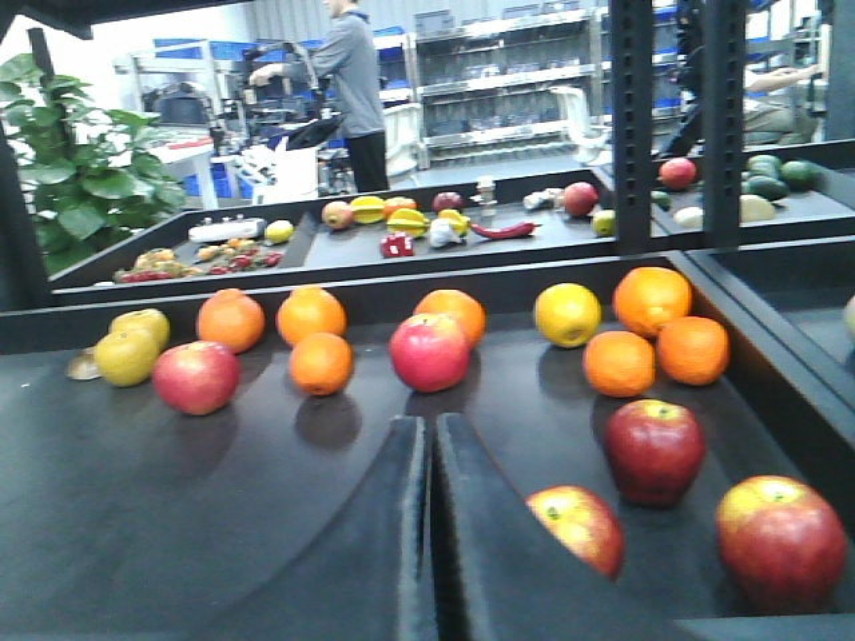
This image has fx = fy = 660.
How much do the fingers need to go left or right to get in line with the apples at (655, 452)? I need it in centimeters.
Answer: Right by 18.2 centimetres
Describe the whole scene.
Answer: A dark gripper reaches over a black tray holding red and orange fruits, with a few yellow ones. Behind it are more trays of produce, a green plant on the left, and a bright room with metal shelves, equipment and people.
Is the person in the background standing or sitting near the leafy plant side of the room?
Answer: Standing
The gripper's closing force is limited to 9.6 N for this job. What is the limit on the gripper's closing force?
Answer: 9.6 N
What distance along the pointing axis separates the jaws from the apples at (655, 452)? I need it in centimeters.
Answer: 33.8 centimetres
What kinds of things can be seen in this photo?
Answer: There are apples, oranges, yellow fruits, a red chili pepper, dark trays, a leafy plant, shelves and people.
